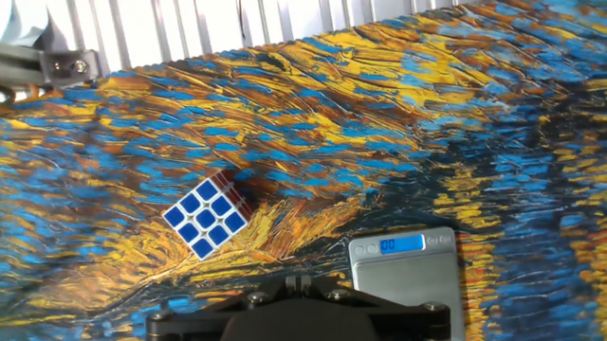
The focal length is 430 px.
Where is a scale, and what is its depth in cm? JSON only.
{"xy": [405, 270], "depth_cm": 42.7}
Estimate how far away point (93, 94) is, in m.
0.41
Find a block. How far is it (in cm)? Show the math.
Position in the image: (210, 214)
Opposite edges: (181, 238), (239, 191)
Size in pixels = √((239 − 181)² + (238 − 191)²) = 75 px
Real size ≈ 6.6 cm
Depth = focal length × real size / size in pixels = 430 × 6.6 / 75 = 37.8 cm
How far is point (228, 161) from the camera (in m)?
0.42
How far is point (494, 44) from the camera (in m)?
0.42
